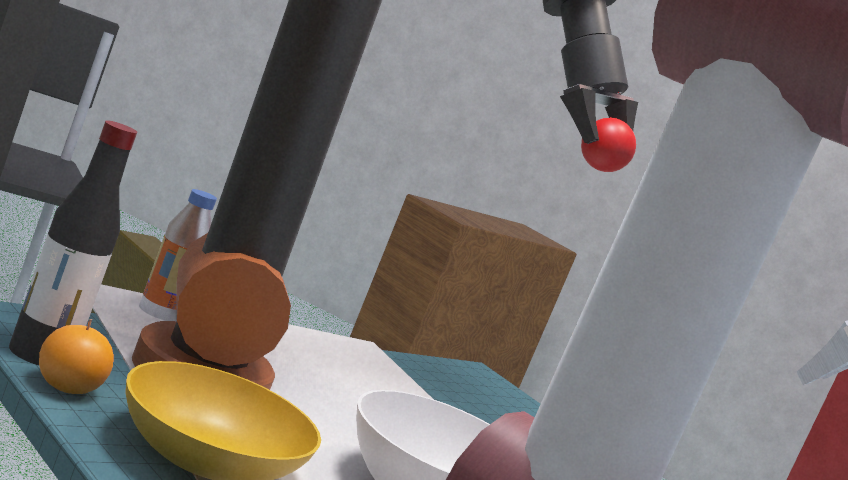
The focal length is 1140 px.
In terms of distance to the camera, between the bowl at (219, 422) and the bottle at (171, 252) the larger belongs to the bottle.
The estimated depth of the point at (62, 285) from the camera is 40.9 inches.
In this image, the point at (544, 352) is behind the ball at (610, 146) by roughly 119.1 inches.
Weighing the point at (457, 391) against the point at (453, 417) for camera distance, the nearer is the point at (453, 417).
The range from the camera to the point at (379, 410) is 44.9 inches.
